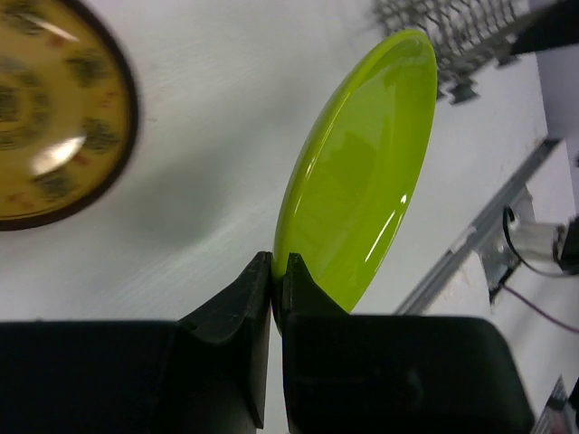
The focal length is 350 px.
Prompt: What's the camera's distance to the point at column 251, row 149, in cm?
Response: That's 31.9 centimeters.

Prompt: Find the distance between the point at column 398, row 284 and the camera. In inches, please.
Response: The camera is 18.1 inches from the point at column 398, row 284.

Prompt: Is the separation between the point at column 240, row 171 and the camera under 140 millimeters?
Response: Nope

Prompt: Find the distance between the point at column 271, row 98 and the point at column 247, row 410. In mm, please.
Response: My estimate is 293 millimeters.

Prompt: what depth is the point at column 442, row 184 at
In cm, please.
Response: That's 49.8 centimeters.

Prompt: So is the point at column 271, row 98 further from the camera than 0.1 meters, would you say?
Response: Yep

